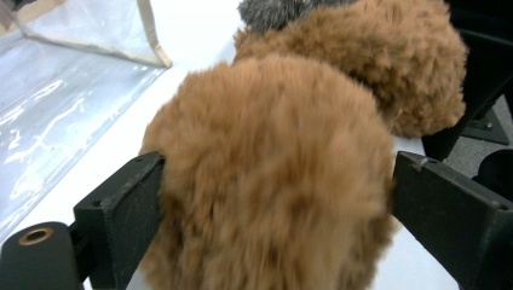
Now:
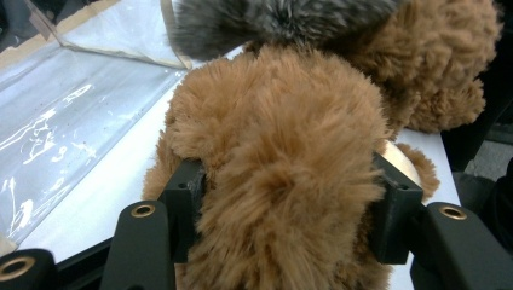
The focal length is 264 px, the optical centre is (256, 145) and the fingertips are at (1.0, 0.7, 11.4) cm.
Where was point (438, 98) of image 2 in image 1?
[420, 101]
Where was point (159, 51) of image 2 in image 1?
[135, 47]
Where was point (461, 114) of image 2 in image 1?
[442, 116]
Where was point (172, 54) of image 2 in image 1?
[150, 51]
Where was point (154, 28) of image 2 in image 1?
[130, 22]
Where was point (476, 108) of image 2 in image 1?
[456, 111]
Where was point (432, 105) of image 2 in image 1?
[414, 108]
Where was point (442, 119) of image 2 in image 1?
[423, 122]
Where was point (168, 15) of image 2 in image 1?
[145, 10]
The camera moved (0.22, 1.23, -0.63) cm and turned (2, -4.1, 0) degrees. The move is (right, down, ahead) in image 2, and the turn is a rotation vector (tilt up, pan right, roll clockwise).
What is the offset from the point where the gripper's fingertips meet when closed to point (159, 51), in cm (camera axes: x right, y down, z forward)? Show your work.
In image 1: (135, 47)
Lens distortion: small
Without the rotation = (135, 47) rotated by (-2, 4.1, 0) degrees = (158, 60)
Shift in y = 60 - 51 = 9 px, too small to triangulate
Depth ≈ 31.7 cm
Right of the camera ≈ -11.8 cm
Down from the camera ≈ -11.4 cm
Offset = (right, down, depth) - fingertips = (-11.8, -11.4, 31.7) - (1.0, 0.7, 11.4) = (-12.8, -12.1, 20.3) cm
Between the fingers? no
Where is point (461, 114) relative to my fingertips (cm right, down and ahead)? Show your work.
In image 1: (442, 116)
Lens distortion: small, but the parallax is too slight for a reliable depth
Depth ≈ 22.4 cm
Right of the camera ≈ 17.6 cm
Down from the camera ≈ -2.7 cm
Offset = (right, down, depth) - fingertips = (17.6, -2.7, 22.4) - (1.0, 0.7, 11.4) = (16.6, -3.4, 11.0) cm
Between the fingers? no
